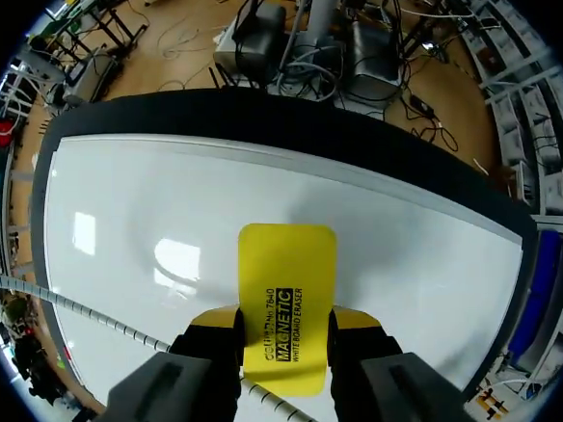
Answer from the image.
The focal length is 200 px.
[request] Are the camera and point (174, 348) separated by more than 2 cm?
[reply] Yes.
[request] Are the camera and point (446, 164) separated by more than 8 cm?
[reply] Yes.
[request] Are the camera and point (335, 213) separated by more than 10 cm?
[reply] Yes.
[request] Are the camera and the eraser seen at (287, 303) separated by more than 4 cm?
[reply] Yes.
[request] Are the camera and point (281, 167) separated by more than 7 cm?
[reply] Yes.
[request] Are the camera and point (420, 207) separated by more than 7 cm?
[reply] Yes.
